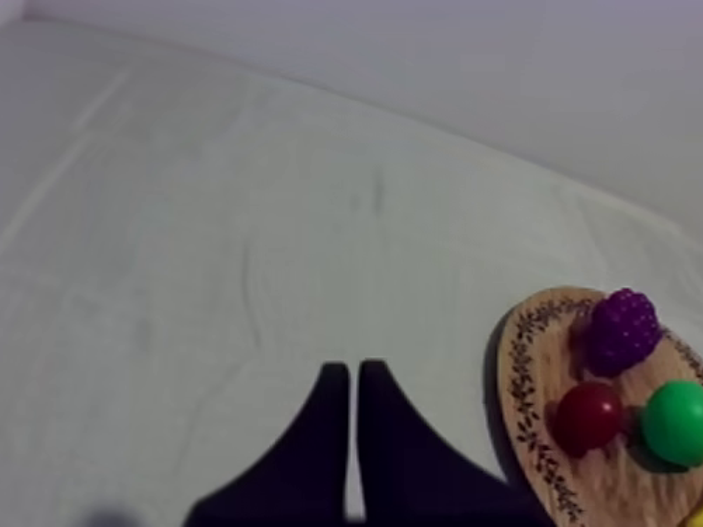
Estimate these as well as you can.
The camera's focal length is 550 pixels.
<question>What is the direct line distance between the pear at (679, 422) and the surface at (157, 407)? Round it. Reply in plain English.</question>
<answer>Measured in 3D, the distance from the pear at (679, 422) to the surface at (157, 407) is 0.35m.</answer>
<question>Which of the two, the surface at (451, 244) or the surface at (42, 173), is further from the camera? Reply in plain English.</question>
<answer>In this photo, of the surface at (451, 244) and the surface at (42, 173), the more distant one is the surface at (451, 244).</answer>
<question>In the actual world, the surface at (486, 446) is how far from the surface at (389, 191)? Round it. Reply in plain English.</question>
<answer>The surface at (389, 191) lies at a distance from the surface at (486, 446) of about 0.28m.</answer>
